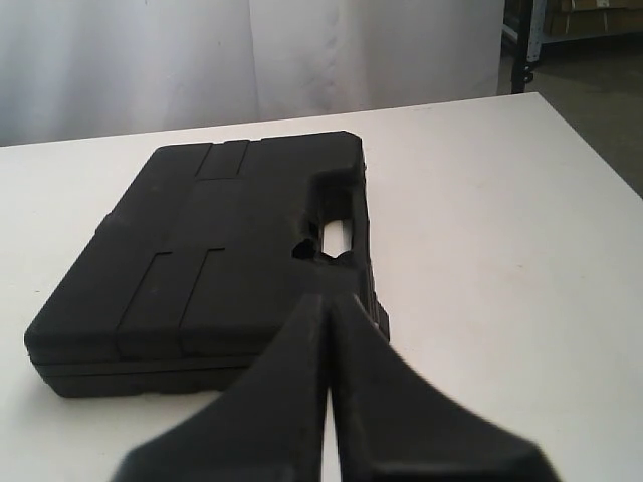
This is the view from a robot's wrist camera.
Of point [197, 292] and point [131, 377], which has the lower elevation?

Point [131, 377]

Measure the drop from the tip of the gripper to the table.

Roughly 17.2cm

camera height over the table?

Roughly 26.8cm

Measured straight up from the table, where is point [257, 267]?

Roughly 5.6cm

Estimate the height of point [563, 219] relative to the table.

Roughly 0.0cm

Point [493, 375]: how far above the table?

Roughly 0.0cm

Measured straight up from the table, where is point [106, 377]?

Roughly 2.1cm

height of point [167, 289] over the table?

Roughly 5.5cm

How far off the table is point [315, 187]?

Roughly 4.7cm

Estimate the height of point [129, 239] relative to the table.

Roughly 5.4cm

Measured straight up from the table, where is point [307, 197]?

Roughly 5.3cm

